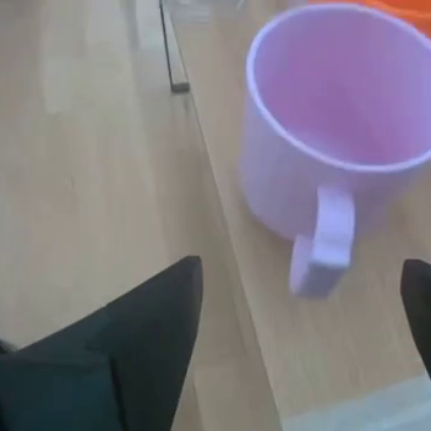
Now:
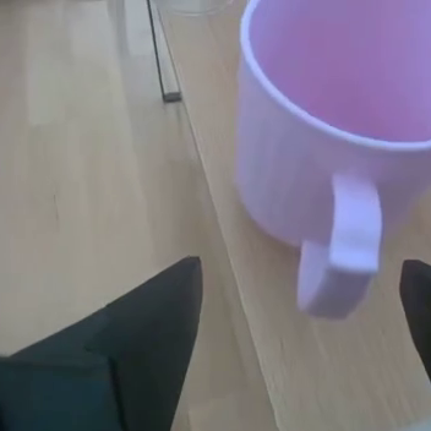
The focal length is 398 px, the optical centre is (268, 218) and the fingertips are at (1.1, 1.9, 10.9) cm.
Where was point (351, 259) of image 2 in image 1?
[329, 256]
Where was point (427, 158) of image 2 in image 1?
[394, 179]
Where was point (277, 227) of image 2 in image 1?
[275, 223]
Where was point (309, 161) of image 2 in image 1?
[298, 176]
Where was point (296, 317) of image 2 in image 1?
[290, 300]
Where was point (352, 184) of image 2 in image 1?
[332, 196]
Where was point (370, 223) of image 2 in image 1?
[345, 229]
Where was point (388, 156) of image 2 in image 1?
[363, 175]
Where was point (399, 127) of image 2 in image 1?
[379, 143]
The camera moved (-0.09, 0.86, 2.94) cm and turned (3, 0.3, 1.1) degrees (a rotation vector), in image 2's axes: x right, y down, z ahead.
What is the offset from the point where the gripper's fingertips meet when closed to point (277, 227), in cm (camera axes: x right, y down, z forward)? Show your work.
Same point in image 1: (275, 223)
Lens distortion: small
With the camera's turn undone = (275, 223) rotated by (-3, -0.3, -1.1) degrees = (273, 244)
Parallax in y = 244 - 227 = 17 px
Pixels from centre = 244 - 218 = 26 px
Depth = (focal length × move down - pixels from centre × move ahead) / parallax = (398 × 0.86 - 26 × 2.94) / 17 = (342.28 - 76.44) / 17 = 265.84 / 17 = 15.6 cm
Right of the camera = (x - centre x) × depth / focal length = (277 - 268) × 15.6 / 398 = 0.4 cm
Down from the camera = (y - centre y) × depth / focal length = (227 - 218) × 15.6 / 398 = 0.4 cm
Offset = (right, down, depth) - fingertips = (0.4, 0.4, 15.6) - (1.1, 1.9, 10.9) = (-0.7, -1.5, 4.7) cm
Between the fingers? no
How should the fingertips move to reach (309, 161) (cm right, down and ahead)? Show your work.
Same point in image 1: (298, 176)
Lens distortion: small
With the camera's turn undone = (298, 176) rotated by (-3, -0.3, -1.1) degrees = (295, 196)
Parallax in y = 196 - 161 = 35 px
Pixels from centre = 196 - 218 = -22 px
Depth = (focal length × move down - pixels from centre × move ahead) / parallax = (398 × 0.86 - (-22) × 2.94) / 35 = (342.28 - (-64.68)) / 35 = 406.96 / 35 = 11.6 cm
Right of the camera = (x - centre x) × depth / focal length = (309 - 268) × 11.6 / 398 = 1.2 cm
Down from the camera = (y - centre y) × depth / focal length = (161 - 218) × 11.6 / 398 = -1.7 cm
Offset = (right, down, depth) - fingertips = (1.2, -1.7, 11.6) - (1.1, 1.9, 10.9) = (0.1, -3.6, 0.7) cm
Between the fingers? no
